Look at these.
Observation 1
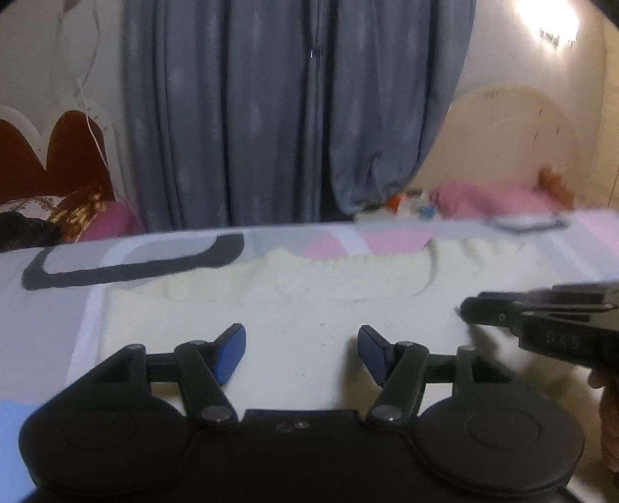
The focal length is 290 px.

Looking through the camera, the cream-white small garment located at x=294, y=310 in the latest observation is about 197 mm away.
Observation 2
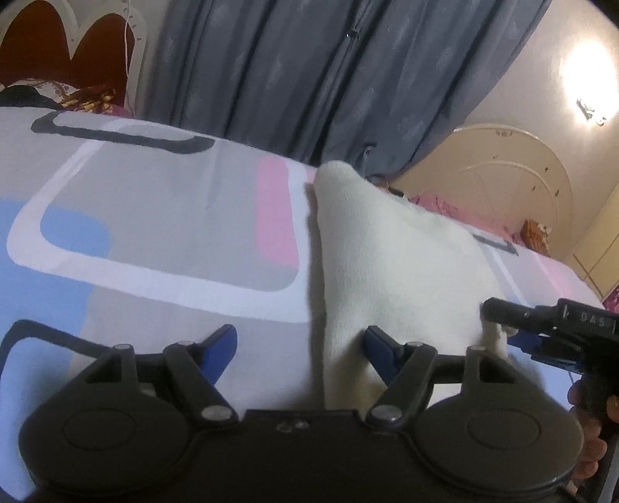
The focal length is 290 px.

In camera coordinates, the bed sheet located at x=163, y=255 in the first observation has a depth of 242 mm.
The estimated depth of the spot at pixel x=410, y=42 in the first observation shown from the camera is 826 mm.
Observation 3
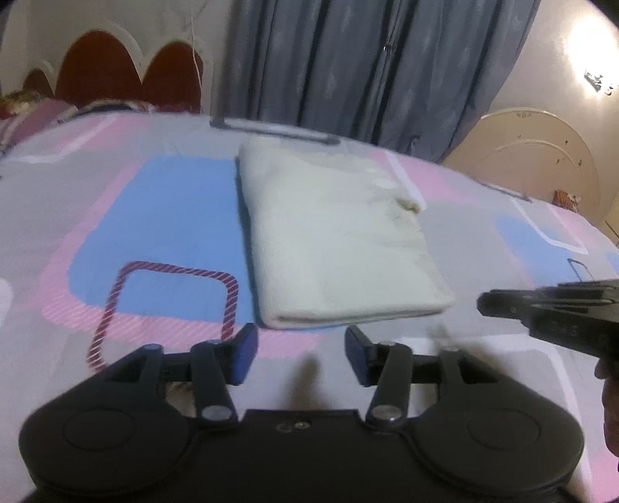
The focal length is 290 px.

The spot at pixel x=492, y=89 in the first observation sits 1011 mm from the camera.
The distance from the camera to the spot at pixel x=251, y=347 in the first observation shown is 170 mm.
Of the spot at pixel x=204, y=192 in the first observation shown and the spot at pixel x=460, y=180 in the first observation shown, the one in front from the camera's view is the spot at pixel x=204, y=192 in the first observation shown.
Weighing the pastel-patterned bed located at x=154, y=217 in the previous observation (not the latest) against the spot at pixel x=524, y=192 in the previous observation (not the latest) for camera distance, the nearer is the pastel-patterned bed located at x=154, y=217 in the previous observation (not the latest).
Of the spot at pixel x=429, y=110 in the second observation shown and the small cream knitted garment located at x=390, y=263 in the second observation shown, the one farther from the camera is the spot at pixel x=429, y=110 in the second observation shown.
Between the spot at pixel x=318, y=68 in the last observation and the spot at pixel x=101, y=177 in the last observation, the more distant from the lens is the spot at pixel x=318, y=68 in the last observation.
